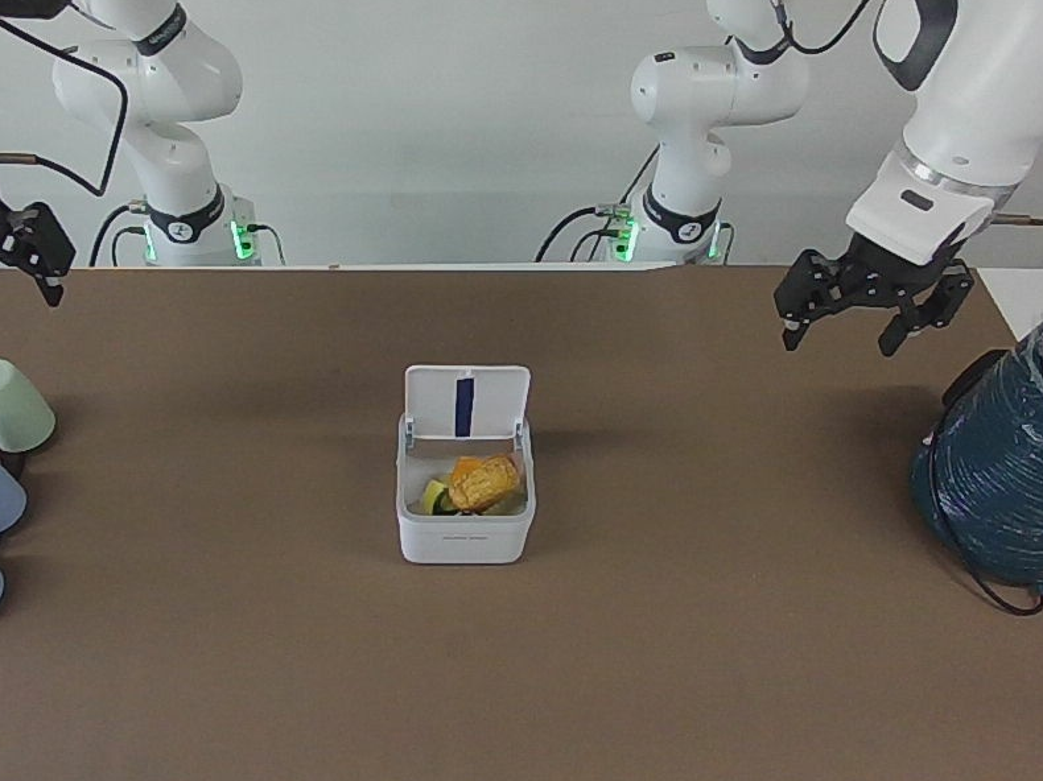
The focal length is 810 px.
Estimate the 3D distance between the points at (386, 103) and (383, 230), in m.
0.35
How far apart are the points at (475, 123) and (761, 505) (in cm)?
112.7
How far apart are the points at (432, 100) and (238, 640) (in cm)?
125.9
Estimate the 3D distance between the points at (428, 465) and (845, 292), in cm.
51.8
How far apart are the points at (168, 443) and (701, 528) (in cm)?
68.0
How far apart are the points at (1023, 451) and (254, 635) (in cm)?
84.1
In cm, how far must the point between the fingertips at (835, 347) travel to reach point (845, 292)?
8.6
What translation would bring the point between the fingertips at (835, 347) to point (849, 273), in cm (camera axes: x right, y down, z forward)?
-3.0, -5.3, -8.7
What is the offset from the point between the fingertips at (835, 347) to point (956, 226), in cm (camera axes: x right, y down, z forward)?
-1.1, -6.5, -19.6
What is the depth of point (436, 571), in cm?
94.6
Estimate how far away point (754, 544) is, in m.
0.97
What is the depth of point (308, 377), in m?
1.11
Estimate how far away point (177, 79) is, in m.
1.08
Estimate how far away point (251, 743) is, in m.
0.83
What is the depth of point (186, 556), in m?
0.95
